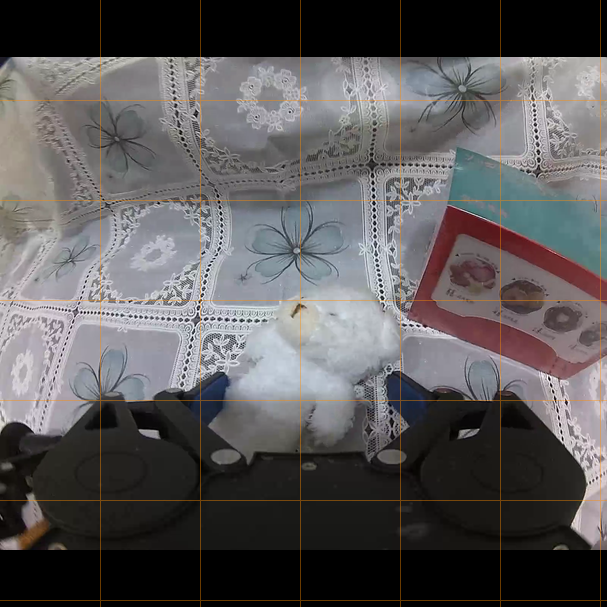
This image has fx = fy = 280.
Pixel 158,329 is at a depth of 6 inches.
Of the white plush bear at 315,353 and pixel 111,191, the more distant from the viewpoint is pixel 111,191.
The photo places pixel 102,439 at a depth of 2 inches.
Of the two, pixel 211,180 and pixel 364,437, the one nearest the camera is pixel 364,437.
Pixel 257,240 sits 7 inches from the camera.
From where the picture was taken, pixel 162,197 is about 7 inches away.
